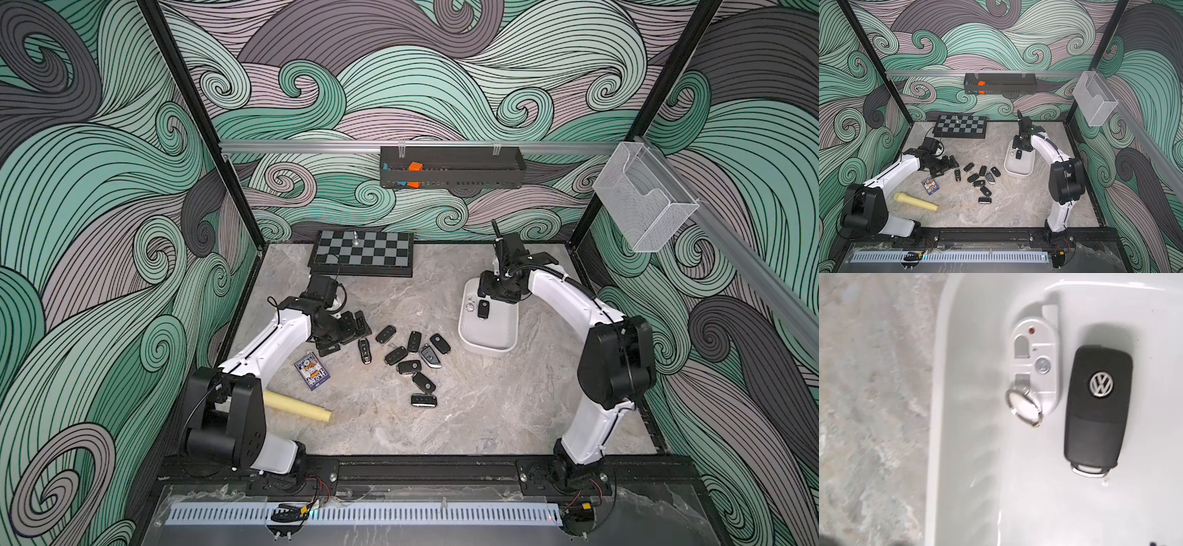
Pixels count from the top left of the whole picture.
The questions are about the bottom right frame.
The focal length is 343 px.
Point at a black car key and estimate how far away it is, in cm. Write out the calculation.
Position in the image: (1098, 408)
Endpoints: (1088, 476), (1105, 348)
Apparent span = √((1105 - 1088)² + (476 - 348)²) = 129 px
Physical span ≈ 7.0 cm
Distance = focal length · physical span / apparent span = 343 · 7.0 / 129 = 18.6 cm
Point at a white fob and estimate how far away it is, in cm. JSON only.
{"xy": [1036, 365], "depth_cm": 19.8}
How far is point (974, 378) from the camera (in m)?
0.185
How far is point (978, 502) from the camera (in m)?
0.208
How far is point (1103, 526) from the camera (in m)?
0.207
